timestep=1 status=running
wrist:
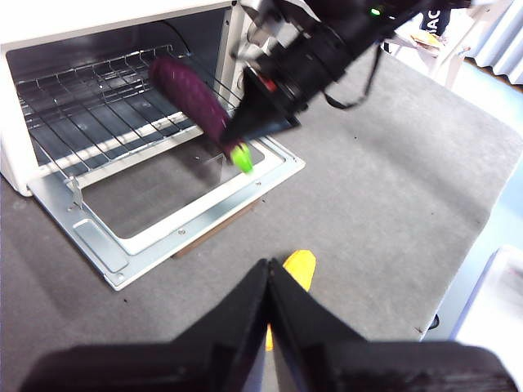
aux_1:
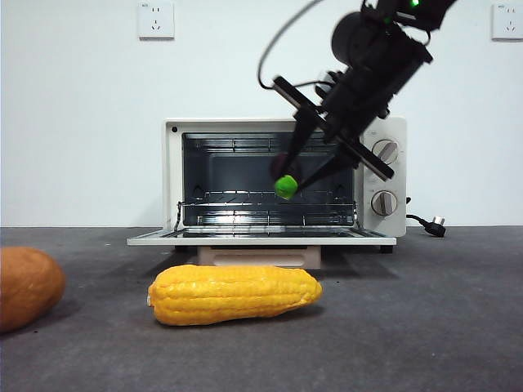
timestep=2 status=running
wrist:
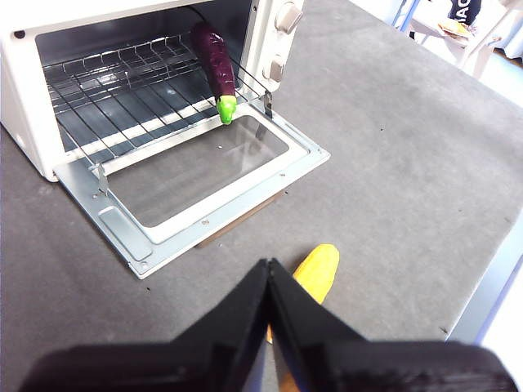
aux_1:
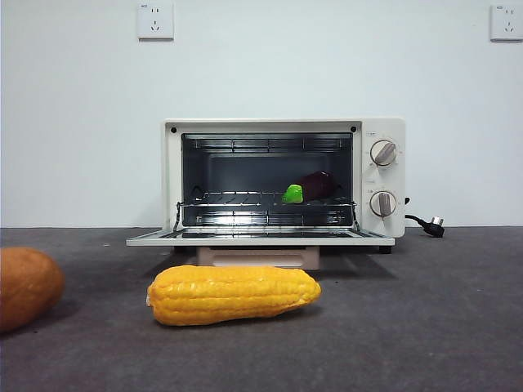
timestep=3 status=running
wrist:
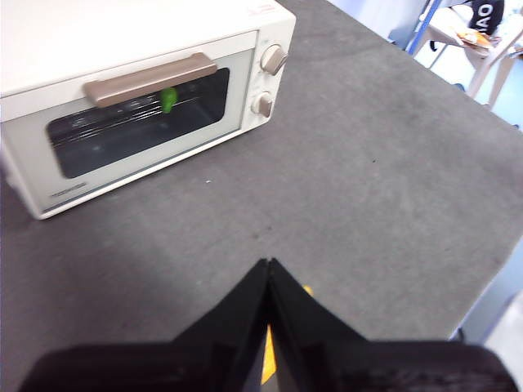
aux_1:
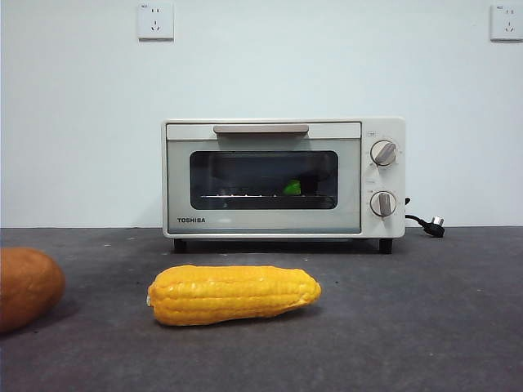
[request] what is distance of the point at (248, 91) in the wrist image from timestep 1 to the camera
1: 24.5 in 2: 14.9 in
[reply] 2
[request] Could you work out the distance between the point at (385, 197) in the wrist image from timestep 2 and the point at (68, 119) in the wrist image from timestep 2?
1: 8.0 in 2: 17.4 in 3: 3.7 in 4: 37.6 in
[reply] 2
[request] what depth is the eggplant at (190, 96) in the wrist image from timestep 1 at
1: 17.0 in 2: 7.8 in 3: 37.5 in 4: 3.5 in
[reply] 1
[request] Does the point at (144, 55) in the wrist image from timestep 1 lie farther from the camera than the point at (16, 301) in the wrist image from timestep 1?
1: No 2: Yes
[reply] 2
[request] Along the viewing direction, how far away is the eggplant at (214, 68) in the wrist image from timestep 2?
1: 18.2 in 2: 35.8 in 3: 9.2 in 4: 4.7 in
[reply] 1
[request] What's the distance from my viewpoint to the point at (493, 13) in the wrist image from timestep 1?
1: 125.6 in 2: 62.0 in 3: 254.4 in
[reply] 2
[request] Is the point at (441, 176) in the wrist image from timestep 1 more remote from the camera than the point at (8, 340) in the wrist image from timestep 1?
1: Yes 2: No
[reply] 1
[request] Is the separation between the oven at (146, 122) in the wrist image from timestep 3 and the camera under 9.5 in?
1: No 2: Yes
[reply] 1
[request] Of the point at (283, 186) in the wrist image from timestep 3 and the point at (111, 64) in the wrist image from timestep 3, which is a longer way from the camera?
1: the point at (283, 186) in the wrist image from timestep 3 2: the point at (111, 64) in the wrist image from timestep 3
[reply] 1
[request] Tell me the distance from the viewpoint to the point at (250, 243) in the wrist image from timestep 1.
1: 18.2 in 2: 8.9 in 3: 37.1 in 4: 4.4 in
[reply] 1
